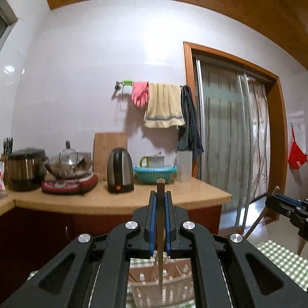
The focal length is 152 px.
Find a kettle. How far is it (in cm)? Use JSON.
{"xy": [120, 170], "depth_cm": 73.7}
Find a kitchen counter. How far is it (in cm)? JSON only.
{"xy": [116, 201], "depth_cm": 64.2}
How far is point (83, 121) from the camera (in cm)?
106.1
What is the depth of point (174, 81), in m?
1.187
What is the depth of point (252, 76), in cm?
154.7
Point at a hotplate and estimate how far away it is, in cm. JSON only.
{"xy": [69, 186], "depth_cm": 66.4}
